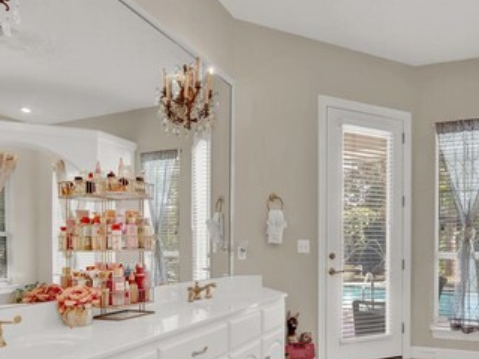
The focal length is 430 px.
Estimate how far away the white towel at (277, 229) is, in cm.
334.0
